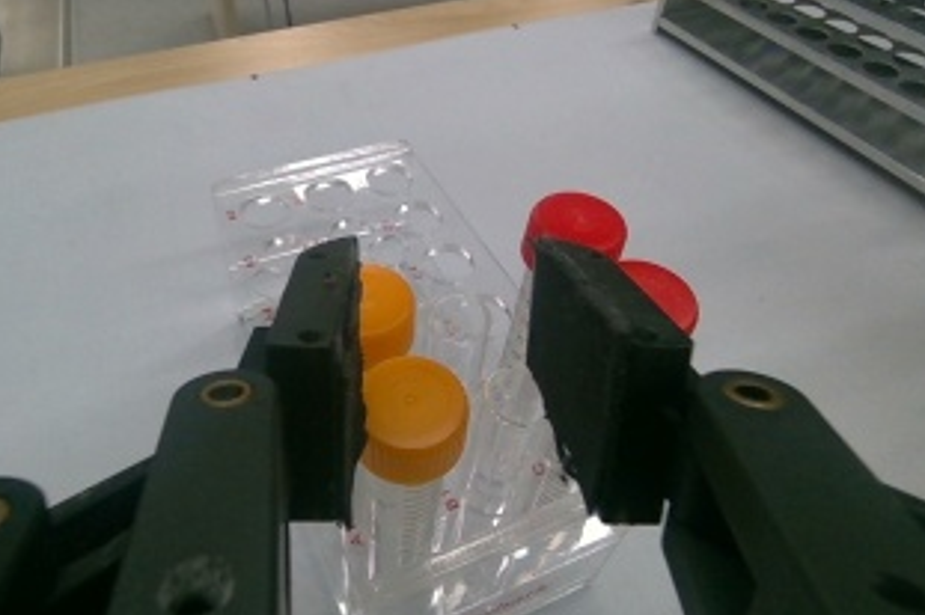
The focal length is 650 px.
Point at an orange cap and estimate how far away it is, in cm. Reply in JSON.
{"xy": [414, 390], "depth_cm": 10.9}
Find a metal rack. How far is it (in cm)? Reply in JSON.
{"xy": [855, 25], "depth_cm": 36.5}
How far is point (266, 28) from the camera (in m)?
1.621
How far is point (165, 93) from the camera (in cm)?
41.5
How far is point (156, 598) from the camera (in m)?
0.048
